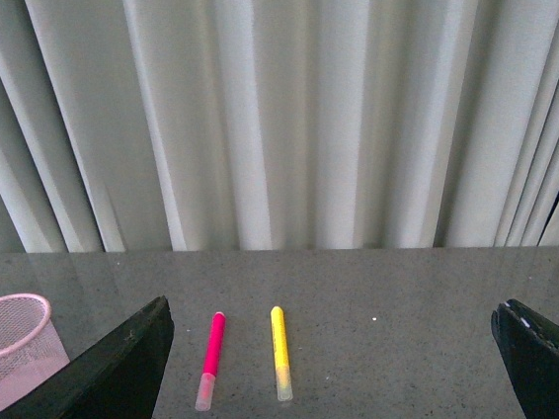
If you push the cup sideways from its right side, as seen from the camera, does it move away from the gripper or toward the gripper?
away from the gripper

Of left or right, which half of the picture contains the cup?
left

